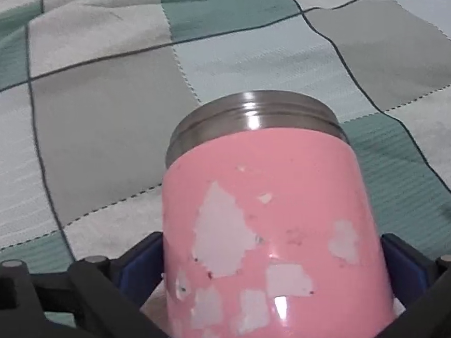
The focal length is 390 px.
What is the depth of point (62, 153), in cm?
18.8
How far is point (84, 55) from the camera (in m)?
0.223
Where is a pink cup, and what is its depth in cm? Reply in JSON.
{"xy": [272, 244], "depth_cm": 10.5}
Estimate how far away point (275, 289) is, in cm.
9.9
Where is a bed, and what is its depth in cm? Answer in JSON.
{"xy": [96, 32], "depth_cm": 23.3}
